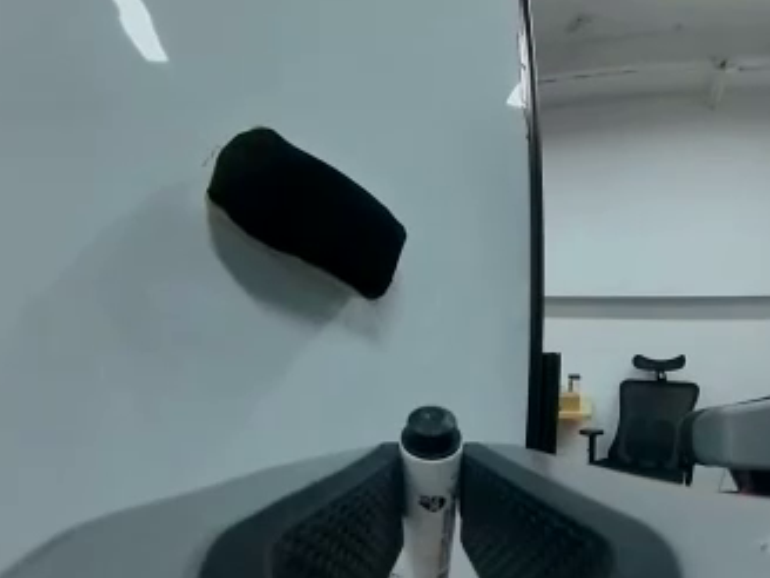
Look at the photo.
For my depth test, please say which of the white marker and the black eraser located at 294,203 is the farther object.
black eraser
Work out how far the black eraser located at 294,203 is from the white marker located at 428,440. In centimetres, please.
13.3
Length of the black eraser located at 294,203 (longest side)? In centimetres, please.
11.3
